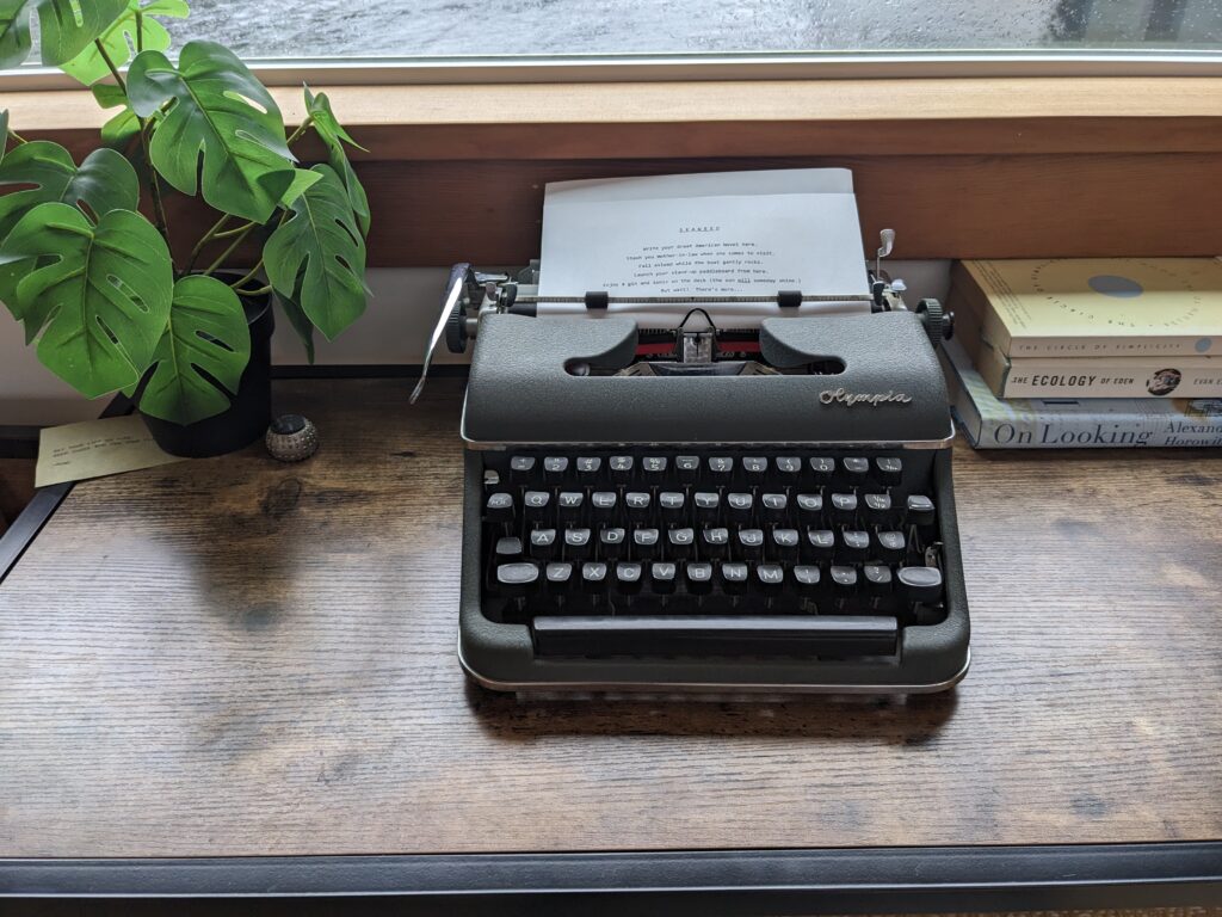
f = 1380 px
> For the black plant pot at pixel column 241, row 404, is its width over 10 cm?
no
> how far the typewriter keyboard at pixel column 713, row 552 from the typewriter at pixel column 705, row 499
3.2 cm
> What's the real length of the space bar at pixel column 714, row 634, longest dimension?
19.7 cm
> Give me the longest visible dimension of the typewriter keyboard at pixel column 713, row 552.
25.8 cm
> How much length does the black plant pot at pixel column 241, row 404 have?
12.2 cm
